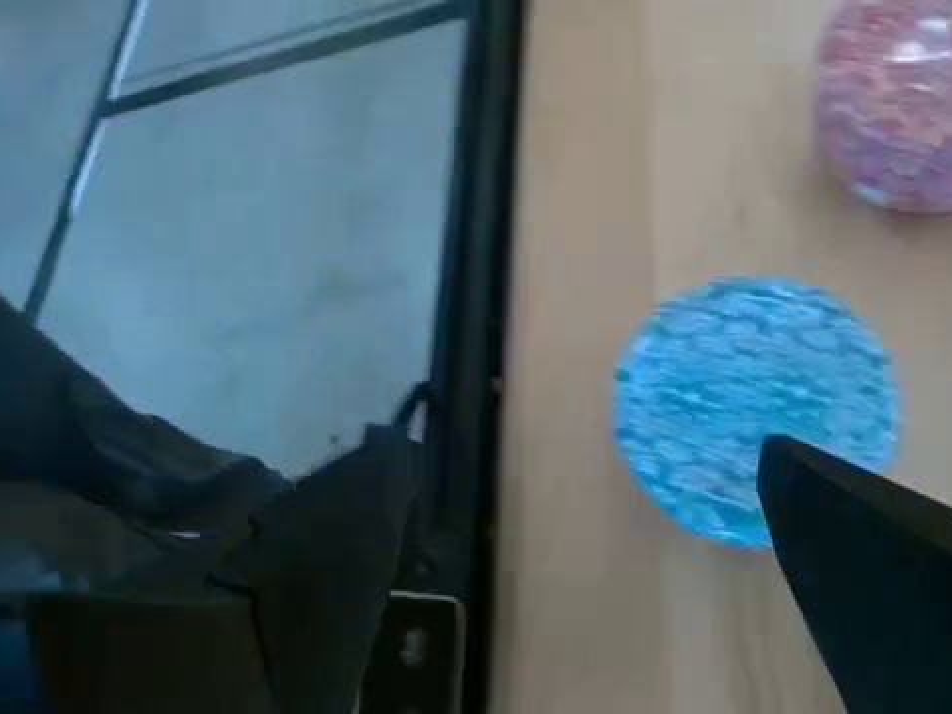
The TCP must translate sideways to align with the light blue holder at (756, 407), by 3.9 cm right.
